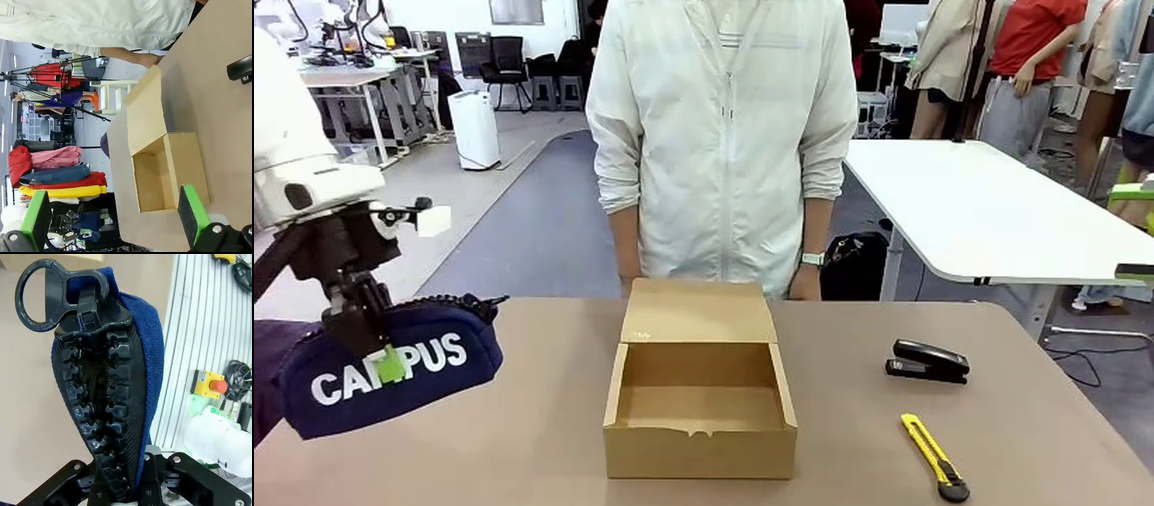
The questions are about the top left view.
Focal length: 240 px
Q: How far is the surface at column 134, row 76 from where the picture was taken? Measure in metres.
A: 3.04 m
Q: What's the distance to the surface at column 153, row 238 from the camera position? Measure in metres.
A: 0.81 m
Q: Say the depth of the surface at column 54, row 86. Measure in metres.
A: 3.87 m
Q: Depth reading at the surface at column 28, row 53? Measure in metres.
A: 5.07 m
Q: In this image, which is closer: the surface at column 237, row 138 or the surface at column 31, row 191?
A: the surface at column 237, row 138
Q: What depth does the camera see the surface at column 16, row 161 at? Measure in metres.
A: 2.08 m
Q: Length of the straight line joining the surface at column 54, row 86 and the surface at column 134, row 76? Measure in metres.
A: 1.52 m
Q: how far is it the surface at column 28, row 53 to the surface at column 237, row 138
Measure in metres.
A: 5.47 m
